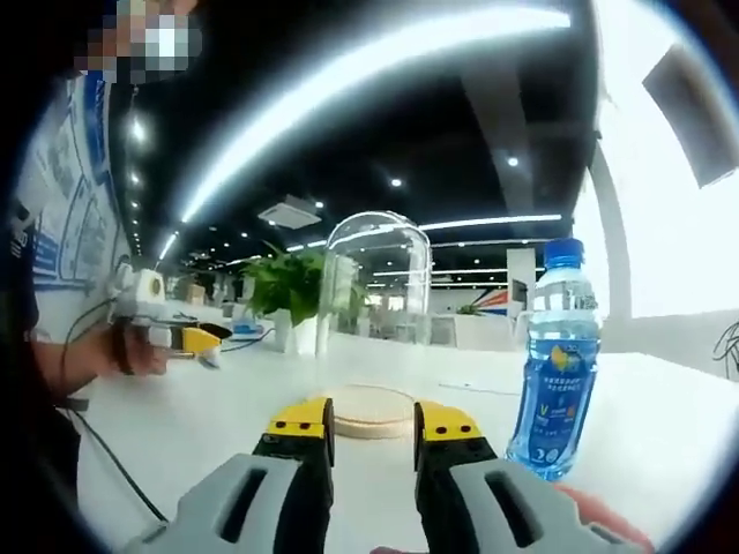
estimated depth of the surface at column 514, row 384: 0.44 m
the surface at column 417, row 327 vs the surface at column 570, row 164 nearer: the surface at column 417, row 327
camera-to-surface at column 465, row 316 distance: 1.37 m
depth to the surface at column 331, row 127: 2.29 m
